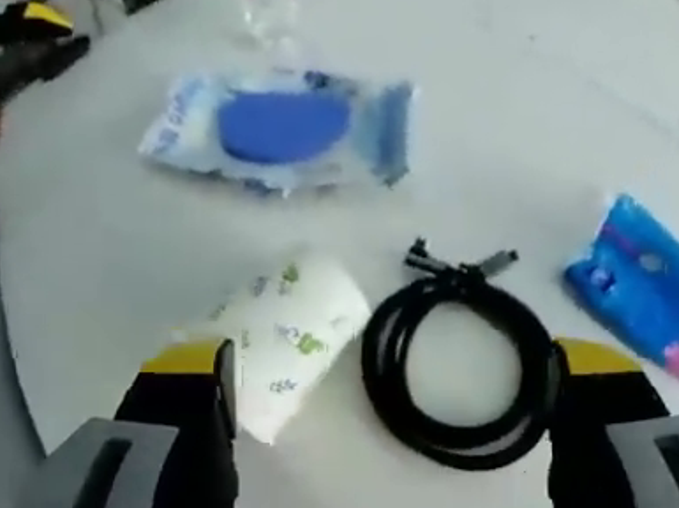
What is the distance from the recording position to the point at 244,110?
282 mm

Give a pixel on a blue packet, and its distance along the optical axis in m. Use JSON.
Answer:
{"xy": [653, 286], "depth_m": 0.170}

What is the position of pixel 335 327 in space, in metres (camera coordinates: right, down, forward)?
(-0.002, 0.033, 0.165)

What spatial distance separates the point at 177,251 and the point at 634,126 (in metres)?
0.39

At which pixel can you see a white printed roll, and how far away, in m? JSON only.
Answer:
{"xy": [281, 334], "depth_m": 0.152}

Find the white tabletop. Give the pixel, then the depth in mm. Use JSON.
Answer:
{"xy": [559, 101], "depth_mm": 271}

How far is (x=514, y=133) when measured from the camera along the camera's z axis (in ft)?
0.85

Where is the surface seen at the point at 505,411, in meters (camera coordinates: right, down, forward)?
(0.082, 0.087, 0.172)

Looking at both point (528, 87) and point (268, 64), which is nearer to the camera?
point (528, 87)

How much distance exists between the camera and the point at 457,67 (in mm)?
301

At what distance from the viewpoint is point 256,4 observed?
29.7 centimetres

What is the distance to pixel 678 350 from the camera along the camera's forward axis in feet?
0.50

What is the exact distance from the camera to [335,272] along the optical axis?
0.17m

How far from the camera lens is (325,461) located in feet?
0.56

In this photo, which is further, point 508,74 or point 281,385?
point 508,74

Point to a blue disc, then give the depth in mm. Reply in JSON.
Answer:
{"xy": [281, 131], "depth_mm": 265}

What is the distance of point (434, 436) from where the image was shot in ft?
0.54

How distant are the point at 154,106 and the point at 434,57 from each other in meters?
0.28

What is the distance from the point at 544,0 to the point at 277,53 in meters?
0.37

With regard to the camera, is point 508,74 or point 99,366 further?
point 508,74

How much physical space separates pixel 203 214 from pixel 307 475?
17.8 centimetres

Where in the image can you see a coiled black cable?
[457, 357]
